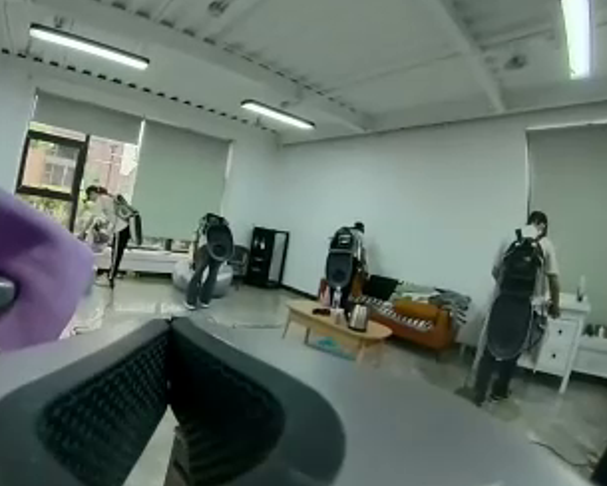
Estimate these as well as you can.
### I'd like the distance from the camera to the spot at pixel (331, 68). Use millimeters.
3066 millimeters

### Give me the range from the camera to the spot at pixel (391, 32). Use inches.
93.5 inches

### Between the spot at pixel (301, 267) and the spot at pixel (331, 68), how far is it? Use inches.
130.5 inches

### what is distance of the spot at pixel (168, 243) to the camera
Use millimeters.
4696 millimeters

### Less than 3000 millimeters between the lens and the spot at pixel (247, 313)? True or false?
False

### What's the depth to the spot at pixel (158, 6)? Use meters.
1.828 meters

